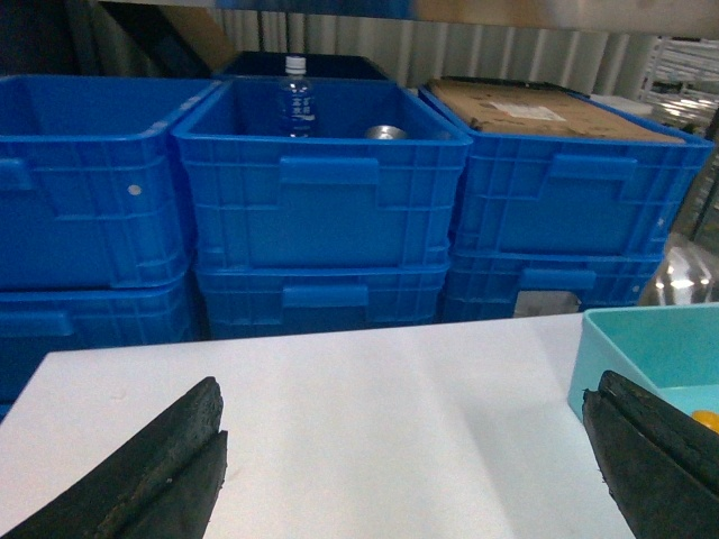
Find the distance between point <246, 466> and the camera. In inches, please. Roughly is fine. 15
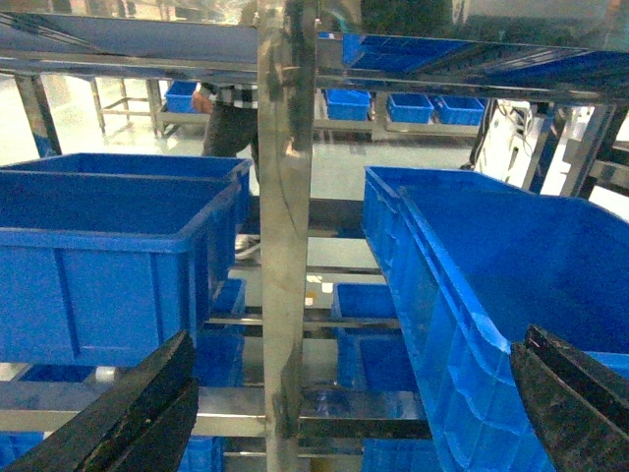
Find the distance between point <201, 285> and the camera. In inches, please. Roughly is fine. 20
